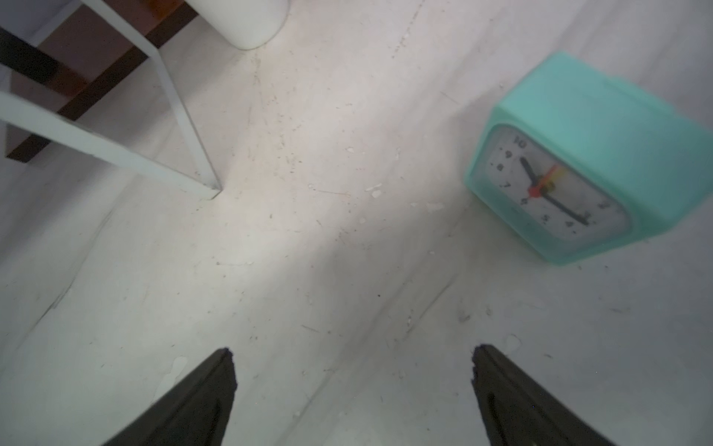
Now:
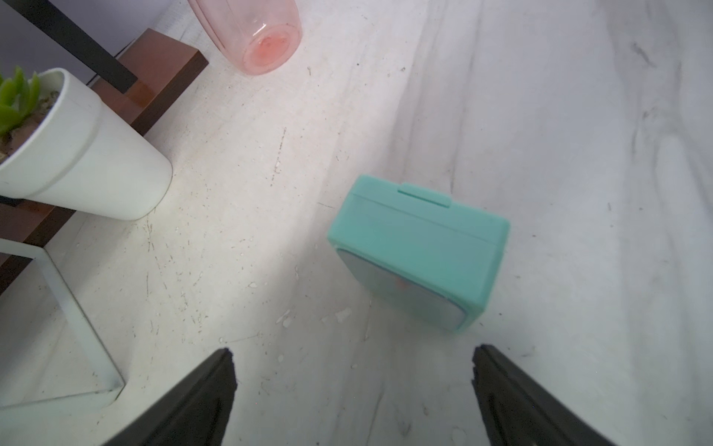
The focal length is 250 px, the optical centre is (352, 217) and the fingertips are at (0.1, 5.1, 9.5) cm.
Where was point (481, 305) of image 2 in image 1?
[668, 223]
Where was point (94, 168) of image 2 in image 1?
out of view
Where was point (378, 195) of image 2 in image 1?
[578, 77]
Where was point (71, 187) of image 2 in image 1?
out of view
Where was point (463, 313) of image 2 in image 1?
[625, 228]
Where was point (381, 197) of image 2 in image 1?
[580, 80]
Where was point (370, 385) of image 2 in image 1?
[442, 273]
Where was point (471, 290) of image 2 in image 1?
[664, 205]
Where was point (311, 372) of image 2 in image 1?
[388, 242]
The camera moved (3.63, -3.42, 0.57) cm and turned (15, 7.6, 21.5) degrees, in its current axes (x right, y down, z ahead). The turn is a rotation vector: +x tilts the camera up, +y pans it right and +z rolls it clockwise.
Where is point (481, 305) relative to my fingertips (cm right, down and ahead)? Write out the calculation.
Match in image 1: (668, 223)
Lens distortion: small
Corrected for the turn = (668, 223) rotated by (-15, -7.6, -21.5) degrees = (585, 188)
Parallax in y = 188 - 305 = -117 px
Pixels from centre = 188 - 217 = -29 px
Depth = (focal length * move down - pixels from centre * move ahead) / parallax = (250 * (-3.42) - (-29) * 0.57) / (-117) = (-855 - (-16.53)) / (-117) = -838.47 / (-117) = 7.2 cm
Right of the camera ≈ 3.7 cm
Down from the camera ≈ 2.3 cm
Offset = (right, down, depth) - fingertips = (3.7, 2.3, 7.2) - (0.1, 5.1, 9.5) = (3.6, -2.8, -2.3) cm
Would closing now pinch that exact spot? no
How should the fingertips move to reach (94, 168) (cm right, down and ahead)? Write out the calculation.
Match in image 1: out of view, so can't triangulate
Estimated depth ≈ 18.0 cm
Right of the camera ≈ -18.7 cm
Down from the camera ≈ -3.3 cm
Offset = (right, down, depth) - fingertips = (-18.7, -3.3, 18.0) - (0.1, 5.1, 9.5) = (-18.8, -8.4, 8.5) cm
Would closing now pinch that exact spot? no
